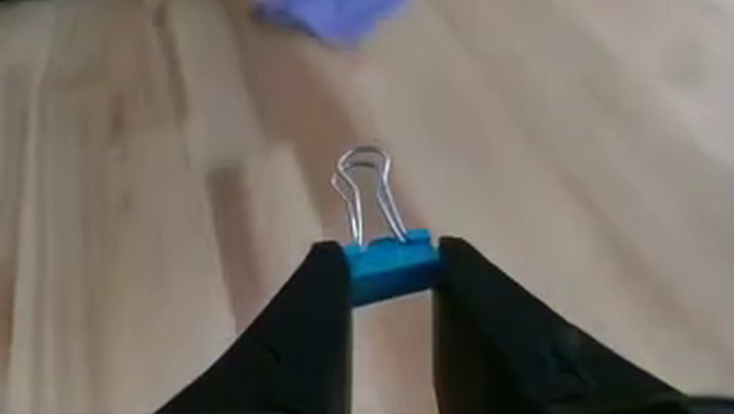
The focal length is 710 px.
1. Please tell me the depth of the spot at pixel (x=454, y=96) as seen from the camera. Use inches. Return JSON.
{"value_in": 14.2}
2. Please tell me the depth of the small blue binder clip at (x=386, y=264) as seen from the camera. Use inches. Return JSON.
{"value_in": 3.9}
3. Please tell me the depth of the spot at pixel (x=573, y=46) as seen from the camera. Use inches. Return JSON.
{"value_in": 15.0}
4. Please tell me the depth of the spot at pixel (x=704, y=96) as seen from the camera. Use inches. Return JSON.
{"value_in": 13.6}
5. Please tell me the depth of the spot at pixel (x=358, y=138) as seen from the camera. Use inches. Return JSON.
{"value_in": 13.5}
